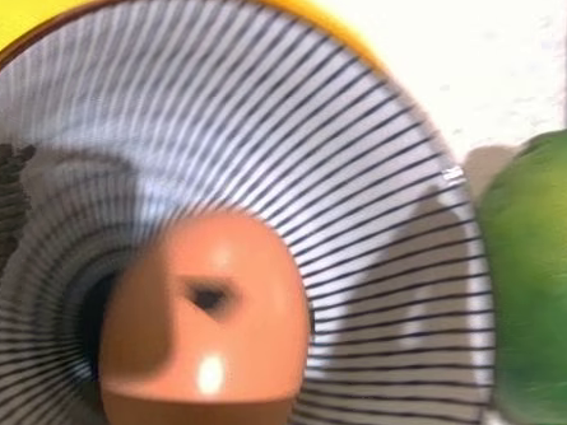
Operator: At what distance from the camera does the striped bowl at (x=387, y=349) appear?
Robot: Around 17.4 cm
Operator: Which has the larger depth value, the spot at (x=222, y=407) or the lime at (x=543, y=280)?
Robot: The lime at (x=543, y=280)
Operator: What depth would a depth sensor at the camera report for the spot at (x=102, y=83)?
Robot: Around 15.0 cm
Operator: Find the difference in distance from the camera, the spot at (x=455, y=122) versus the spot at (x=60, y=300).
Robot: Around 10.7 cm
Operator: Let me check the distance from the lime at (x=543, y=280) to the striped bowl at (x=387, y=349).
Robot: Around 5.6 cm
Operator: Calculate the distance from the spot at (x=60, y=300) to the spot at (x=263, y=307).
Robot: Around 4.1 cm
Operator: The spot at (x=102, y=83) is how far from the spot at (x=455, y=122)?
Robot: Around 14.8 cm
Operator: Any idea how far the spot at (x=176, y=106) is from the spot at (x=552, y=232)?
Robot: Around 10.3 cm
